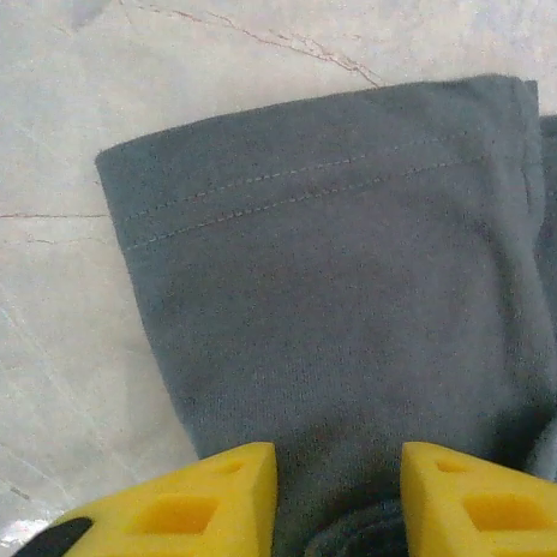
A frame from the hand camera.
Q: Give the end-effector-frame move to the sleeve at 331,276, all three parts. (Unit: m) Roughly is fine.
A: 0.00 left, 0.03 up and 0.03 forward
